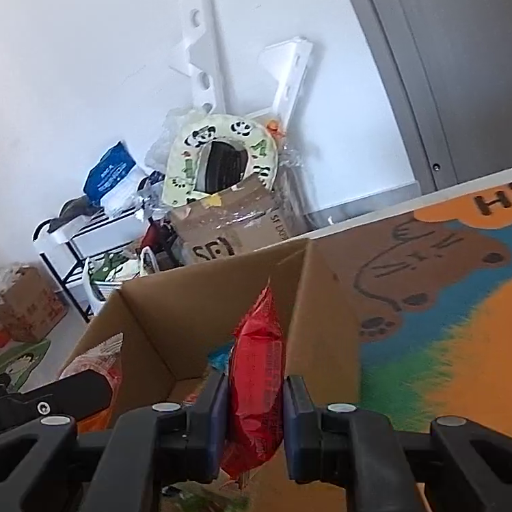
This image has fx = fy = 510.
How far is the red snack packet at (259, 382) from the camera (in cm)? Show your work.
True size ≈ 1.4 cm
Opposite edges: (229, 380), (282, 384)
Apparent size = √((282 − 229)² + (384 − 380)²) = 53 px
Depth = focal length × true size / apparent size = 510 × 1.4 / 53 = 13.5 cm
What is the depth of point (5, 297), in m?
2.304
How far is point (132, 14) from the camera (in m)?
1.742
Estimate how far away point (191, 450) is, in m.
0.095
